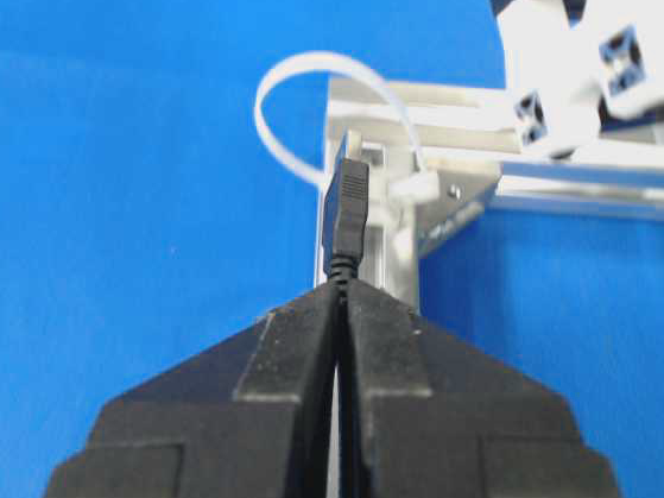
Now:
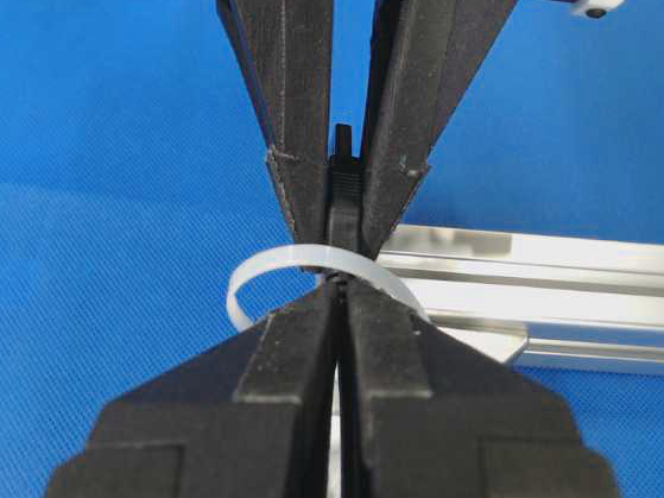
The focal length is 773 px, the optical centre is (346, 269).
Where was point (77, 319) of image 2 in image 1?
[120, 169]
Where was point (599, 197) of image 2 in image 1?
hidden
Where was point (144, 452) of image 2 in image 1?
on the gripper
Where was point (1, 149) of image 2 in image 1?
[49, 35]
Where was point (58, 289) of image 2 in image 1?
[103, 146]
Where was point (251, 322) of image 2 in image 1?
[270, 139]
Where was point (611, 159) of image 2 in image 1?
hidden
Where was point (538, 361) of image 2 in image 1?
[513, 204]
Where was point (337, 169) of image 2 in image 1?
moved
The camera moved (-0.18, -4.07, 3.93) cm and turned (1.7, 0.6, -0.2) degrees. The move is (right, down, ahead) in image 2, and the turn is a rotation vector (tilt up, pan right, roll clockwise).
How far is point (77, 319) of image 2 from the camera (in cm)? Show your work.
Match in image 1: (120, 169)
Lens distortion: small
With the camera's turn undone = (120, 169) rotated by (-1.7, -0.6, 0.2) degrees = (112, 191)
Disparity in y = 191 - 319 = -128 px
Pixels from centre = 191 - 269 = -78 px
Depth = (focal length * move down - pixels from centre * move ahead) / disparity = (773 * (-4.07) - (-78) * 3.93) / (-128) = (-3146.11 - (-306.54)) / (-128) = -2839.57 / (-128) = 22.2 cm
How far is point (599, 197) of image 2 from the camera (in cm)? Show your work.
Match in image 1: hidden, so can't triangulate
Depth by eye ~ 26.6 cm
